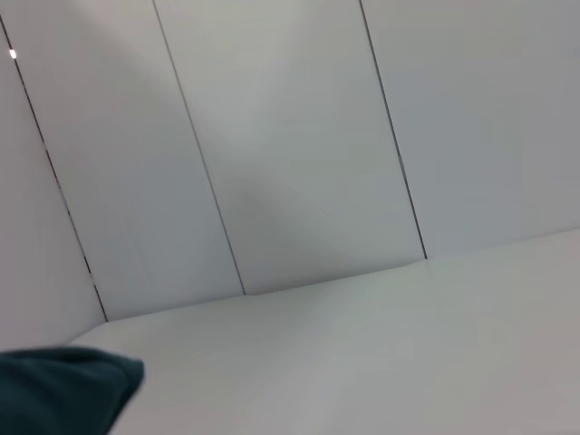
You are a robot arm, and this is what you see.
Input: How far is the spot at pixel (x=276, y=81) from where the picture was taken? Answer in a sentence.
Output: Seen from the camera, the spot at pixel (x=276, y=81) lies at a depth of 981 mm.
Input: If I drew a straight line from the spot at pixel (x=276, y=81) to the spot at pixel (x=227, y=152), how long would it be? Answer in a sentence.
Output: Measured point to point, the spot at pixel (x=276, y=81) and the spot at pixel (x=227, y=152) are 166 mm apart.
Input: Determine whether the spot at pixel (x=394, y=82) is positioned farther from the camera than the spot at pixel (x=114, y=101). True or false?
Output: False.
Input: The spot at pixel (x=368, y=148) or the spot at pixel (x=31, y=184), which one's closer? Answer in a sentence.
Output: Of the spot at pixel (x=31, y=184) and the spot at pixel (x=368, y=148), the camera is closer to the spot at pixel (x=368, y=148).
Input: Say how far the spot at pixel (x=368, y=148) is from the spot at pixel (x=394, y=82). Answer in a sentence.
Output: From the spot at pixel (x=368, y=148) to the spot at pixel (x=394, y=82) it is 117 mm.
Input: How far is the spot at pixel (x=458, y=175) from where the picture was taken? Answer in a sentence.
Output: The distance from the camera to the spot at pixel (x=458, y=175) comes out to 924 mm.
